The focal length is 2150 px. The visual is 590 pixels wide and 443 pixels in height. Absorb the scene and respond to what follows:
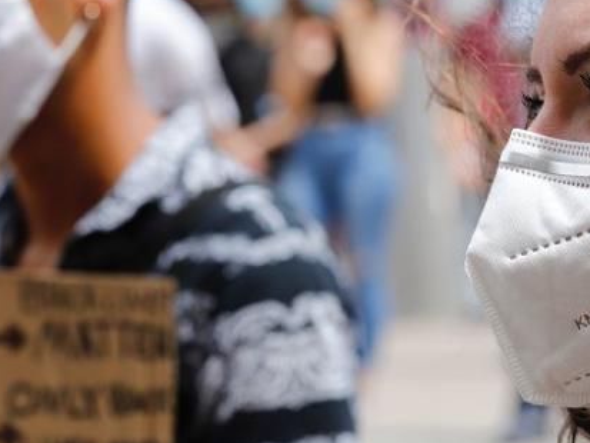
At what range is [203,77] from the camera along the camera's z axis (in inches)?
270

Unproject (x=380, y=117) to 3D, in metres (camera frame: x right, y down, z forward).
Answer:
(0.46, -0.55, 11.52)

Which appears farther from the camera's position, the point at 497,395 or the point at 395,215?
the point at 395,215

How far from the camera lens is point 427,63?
7.79ft

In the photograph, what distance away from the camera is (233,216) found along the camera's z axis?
2.63m

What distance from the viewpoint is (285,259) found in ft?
8.48

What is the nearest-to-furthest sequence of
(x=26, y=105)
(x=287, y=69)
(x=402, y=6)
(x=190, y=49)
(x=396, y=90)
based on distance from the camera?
1. (x=402, y=6)
2. (x=26, y=105)
3. (x=190, y=49)
4. (x=287, y=69)
5. (x=396, y=90)

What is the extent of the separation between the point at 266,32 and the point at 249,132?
1.21 meters

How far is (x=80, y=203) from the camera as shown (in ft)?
9.25

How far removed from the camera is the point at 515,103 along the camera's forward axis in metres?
2.29

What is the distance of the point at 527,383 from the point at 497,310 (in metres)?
0.07

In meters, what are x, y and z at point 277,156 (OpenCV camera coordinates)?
(-0.08, -0.32, 10.55)

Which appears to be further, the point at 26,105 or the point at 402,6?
the point at 26,105

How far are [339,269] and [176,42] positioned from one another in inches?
151

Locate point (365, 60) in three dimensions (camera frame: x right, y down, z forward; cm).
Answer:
(35, -80, 1067)

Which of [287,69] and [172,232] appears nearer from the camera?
[172,232]

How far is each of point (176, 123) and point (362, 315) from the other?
7.42 metres

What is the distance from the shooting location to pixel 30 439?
2772 mm

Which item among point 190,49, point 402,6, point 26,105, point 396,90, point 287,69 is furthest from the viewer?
point 396,90

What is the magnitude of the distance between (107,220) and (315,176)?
26.0 ft

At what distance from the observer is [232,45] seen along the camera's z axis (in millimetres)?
11066

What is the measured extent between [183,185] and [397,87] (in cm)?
1096

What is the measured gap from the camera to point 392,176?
10813 millimetres
